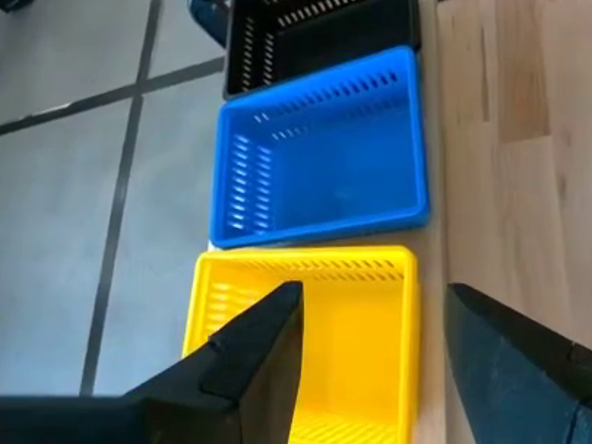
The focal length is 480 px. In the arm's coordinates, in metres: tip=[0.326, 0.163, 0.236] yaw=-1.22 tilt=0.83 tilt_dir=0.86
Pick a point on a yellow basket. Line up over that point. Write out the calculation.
Yellow basket: at (357, 393)
Spot straight below the gripper: (532, 364)
Error right in the image ≈ -0.106 m
Error up in the image ≈ -0.018 m
Image right, in the arm's axes = (cos(yaw), sin(yaw)) = (cos(-1.22), sin(-1.22)) = (0.344, -0.939)
Image up, in the arm's axes = (-sin(yaw), cos(yaw)) = (0.939, 0.344)
Move = error right × image right + error up × image up = -0.106 × (0.344, -0.939) + (-0.018) × (0.939, 0.344) = (-0.053, 0.093) m
Target = tip + move = (0.326, 0.163) + (-0.053, 0.093) = (0.273, 0.256) m
Length of the move = √((-0.053)² + 0.093²) = 0.107 m
Lined up before the move (within 0.02 m)? 0.107 ≥ 0.02, so no
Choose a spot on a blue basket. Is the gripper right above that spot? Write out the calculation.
Blue basket: at (322, 167)
Spot straight below the gripper: (532, 364)
Error right in the image ≈ -0.132 m
Error up in the image ≈ 0.154 m
Image right, in the arm's axes = (cos(yaw), sin(yaw)) = (cos(-1.22), sin(-1.22)) = (0.344, -0.939)
Image up, in the arm's axes = (-sin(yaw), cos(yaw)) = (0.939, 0.344)
Move = error right × image right + error up × image up = -0.132 × (0.344, -0.939) + 0.154 × (0.939, 0.344) = (0.099, 0.177) m
Target = tip + move = (0.326, 0.163) + (0.099, 0.177) = (0.425, 0.340) m
Length of the move = √(0.099² + 0.177²) = 0.203 m
Lined up (within 0.02 m)? 0.203 ≥ 0.02, so no
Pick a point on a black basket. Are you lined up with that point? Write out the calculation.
Black basket: at (325, 12)
Spot straight below the gripper: (532, 364)
Error right in the image ≈ -0.123 m
Error up in the image ≈ 0.298 m
Image right, in the arm's axes = (cos(yaw), sin(yaw)) = (cos(-1.22), sin(-1.22)) = (0.344, -0.939)
Image up, in the arm's axes = (-sin(yaw), cos(yaw)) = (0.939, 0.344)
Move = error right × image right + error up × image up = -0.123 × (0.344, -0.939) + 0.298 × (0.939, 0.344) = (0.238, 0.218) m
Target = tip + move = (0.326, 0.163) + (0.238, 0.218) = (0.564, 0.381) m
Length of the move = √(0.238² + 0.218²) = 0.323 m
Lined up (within 0.02 m)? 0.323 ≥ 0.02, so no
